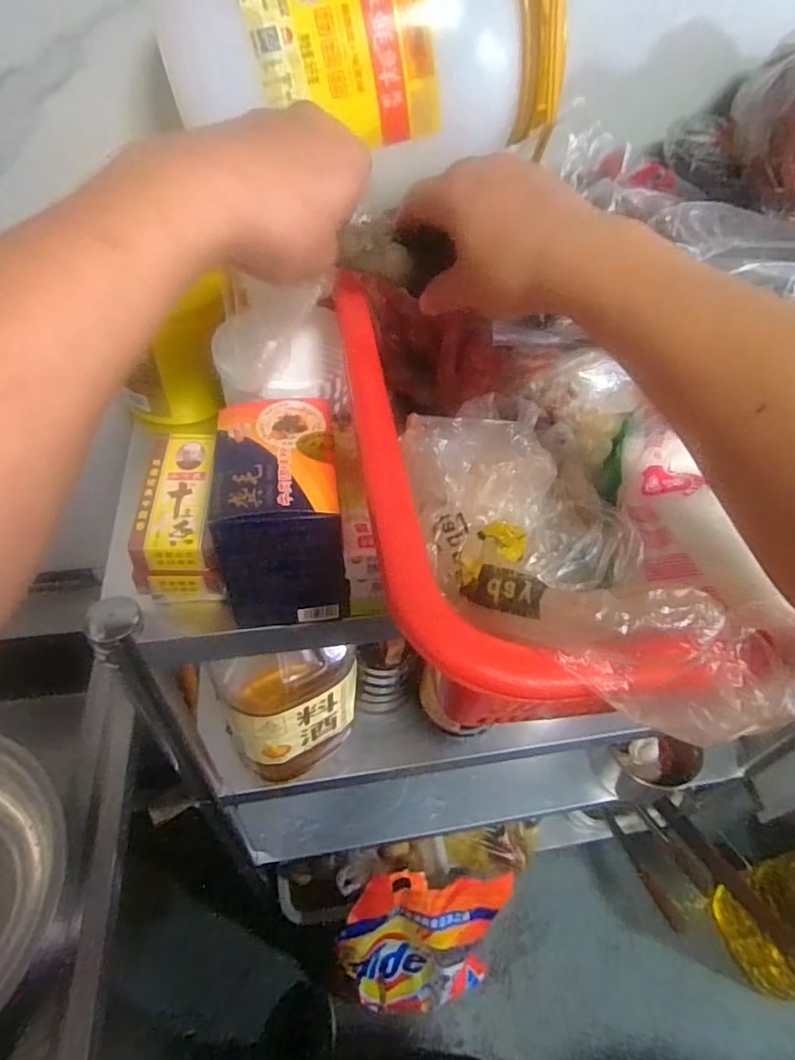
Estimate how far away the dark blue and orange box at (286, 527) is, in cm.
41.4
